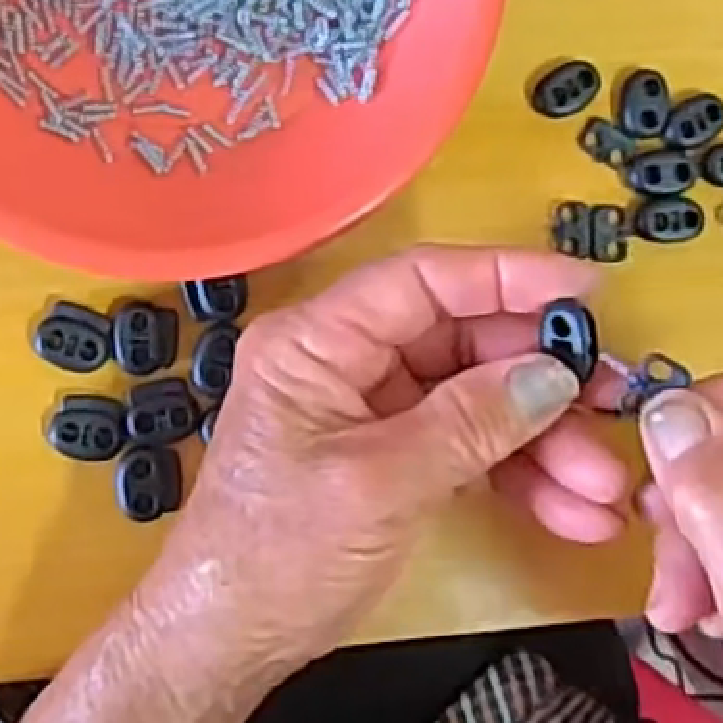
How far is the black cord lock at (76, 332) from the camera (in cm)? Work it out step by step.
Edge pixels: (31, 337), (112, 337)
Actual size ≈ 2.4 cm
Apparent size = 112 − 31 = 81 px
Focal length ≈ 1100 px
Depth = focal length × actual size / apparent size = 1100 × 2.4 / 81 = 32.6 cm
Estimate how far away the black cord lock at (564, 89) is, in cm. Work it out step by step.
Edge pixels: (528, 89), (600, 89)
Actual size ≈ 2.3 cm
Apparent size = 600 − 528 = 72 px
Depth = focal length × actual size / apparent size = 1100 × 2.3 / 72 = 35.1 cm
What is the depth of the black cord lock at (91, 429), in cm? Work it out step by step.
Edge pixels: (44, 430), (127, 431)
Actual size ≈ 2.5 cm
Apparent size = √((127 − 44)² + (431 − 430)²) = 83 px
Depth = focal length × actual size / apparent size = 1100 × 2.5 / 83 = 33.1 cm
